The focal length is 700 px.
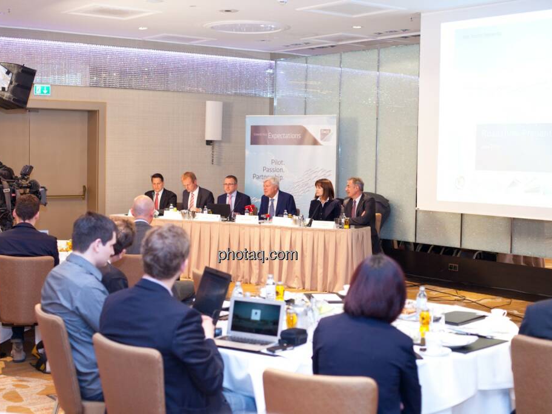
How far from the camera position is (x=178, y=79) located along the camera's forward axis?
1104 cm

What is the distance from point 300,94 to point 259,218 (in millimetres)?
3334

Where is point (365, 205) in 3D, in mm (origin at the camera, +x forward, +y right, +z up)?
(8316, 1052, 22)

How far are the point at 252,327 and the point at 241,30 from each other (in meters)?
6.72

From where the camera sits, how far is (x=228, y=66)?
11520mm

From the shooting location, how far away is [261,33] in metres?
9.57

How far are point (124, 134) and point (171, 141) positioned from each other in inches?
30.9

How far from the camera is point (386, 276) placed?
2.49 meters

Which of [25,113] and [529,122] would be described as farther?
[25,113]

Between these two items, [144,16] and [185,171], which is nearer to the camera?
[144,16]

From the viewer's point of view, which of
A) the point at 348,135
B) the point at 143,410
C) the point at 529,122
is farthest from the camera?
the point at 348,135

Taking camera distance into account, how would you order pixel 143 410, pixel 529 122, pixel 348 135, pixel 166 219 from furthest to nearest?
pixel 348 135
pixel 166 219
pixel 529 122
pixel 143 410

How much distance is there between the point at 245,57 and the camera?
11610mm

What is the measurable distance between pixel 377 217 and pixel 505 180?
1875 mm

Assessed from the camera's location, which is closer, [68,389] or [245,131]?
[68,389]

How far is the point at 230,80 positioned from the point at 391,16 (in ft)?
13.0

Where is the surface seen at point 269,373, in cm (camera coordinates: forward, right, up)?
(246, -2, -58)

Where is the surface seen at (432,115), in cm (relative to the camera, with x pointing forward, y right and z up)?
(817, 181, 106)

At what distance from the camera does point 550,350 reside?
114 inches

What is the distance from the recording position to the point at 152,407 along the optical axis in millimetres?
2641

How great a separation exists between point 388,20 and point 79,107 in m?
4.55

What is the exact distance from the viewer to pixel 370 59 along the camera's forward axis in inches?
402

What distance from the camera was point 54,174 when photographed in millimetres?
10314
